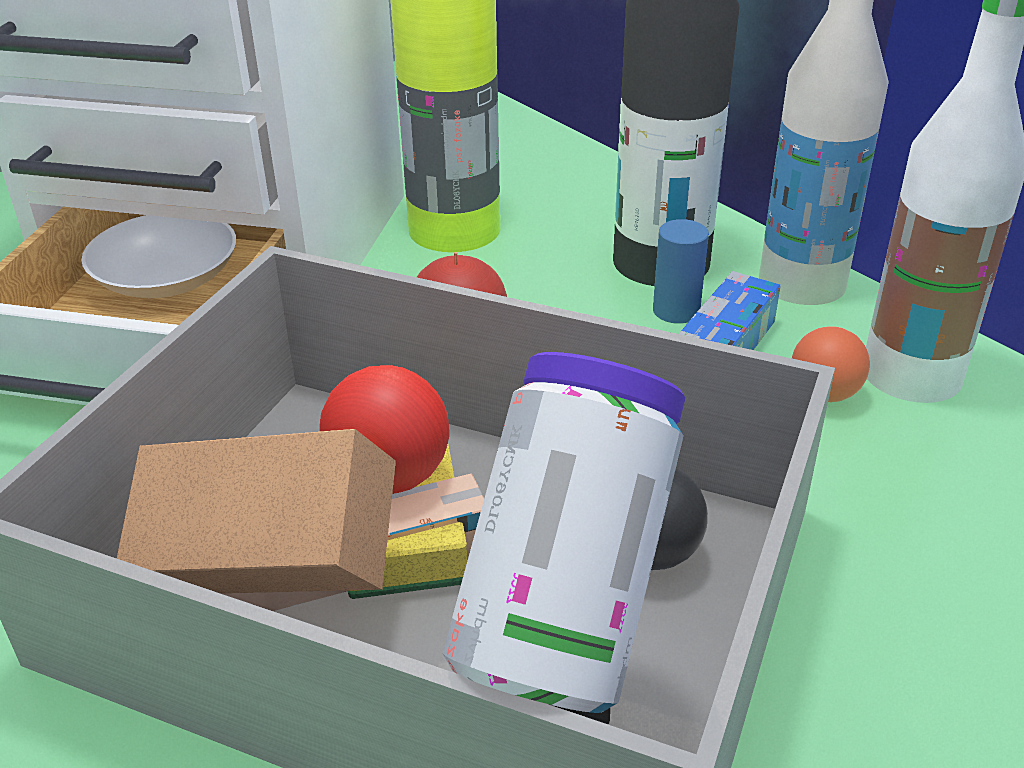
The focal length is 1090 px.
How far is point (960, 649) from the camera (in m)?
0.641
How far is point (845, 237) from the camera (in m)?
0.900
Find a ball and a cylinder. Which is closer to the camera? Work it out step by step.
Ball: pixel (838, 356), depth: about 79.1 cm
Cylinder: pixel (680, 270), depth: about 88.3 cm
Depths: 79.1 < 88.3
Closer to the camera: ball
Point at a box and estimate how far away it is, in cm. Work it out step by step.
Position in the image: (262, 512)
Opposite edges: (125, 515), (390, 508)
Size in the image = sqrt((390 - 125)^2 + (515 - 508)^2) = 265 px
Physical size: about 15.0 cm
Depth = focal length * physical size / size in the image = 1090 * 15.0 / 265 = 61.7 cm
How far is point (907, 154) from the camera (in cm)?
261.2
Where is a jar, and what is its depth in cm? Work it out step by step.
Position in the image: (568, 532)
Opposite edges: (525, 697), (609, 361)
Size in the image = sqrt((609 - 525)^2 + (697 - 361)^2) = 346 px
Physical size: about 15.0 cm
Depth = focal length * physical size / size in the image = 1090 * 15.0 / 346 = 47.3 cm
